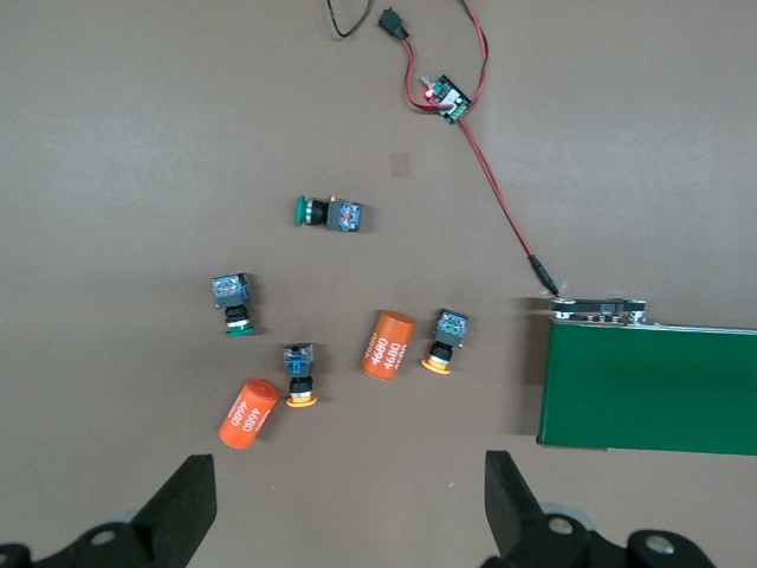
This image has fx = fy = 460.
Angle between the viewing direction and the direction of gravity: 9 degrees
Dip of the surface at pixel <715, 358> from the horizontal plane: 1 degree
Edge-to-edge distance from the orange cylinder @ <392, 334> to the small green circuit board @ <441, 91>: 24 centimeters
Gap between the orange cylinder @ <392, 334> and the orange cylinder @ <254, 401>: 12 centimeters
